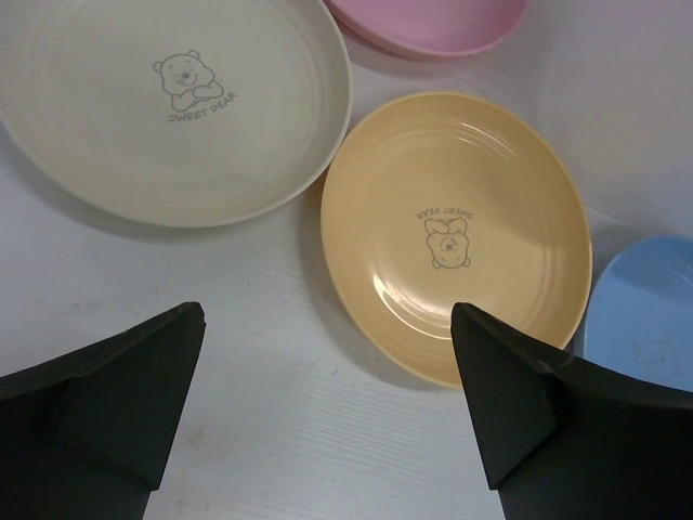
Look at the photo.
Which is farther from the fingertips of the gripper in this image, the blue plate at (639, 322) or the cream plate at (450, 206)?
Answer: The blue plate.
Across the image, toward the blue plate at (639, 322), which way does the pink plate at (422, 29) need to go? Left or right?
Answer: Right.
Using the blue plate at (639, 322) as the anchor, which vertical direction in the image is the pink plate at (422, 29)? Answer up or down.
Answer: Up.
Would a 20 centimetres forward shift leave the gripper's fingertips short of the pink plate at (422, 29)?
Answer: Yes.
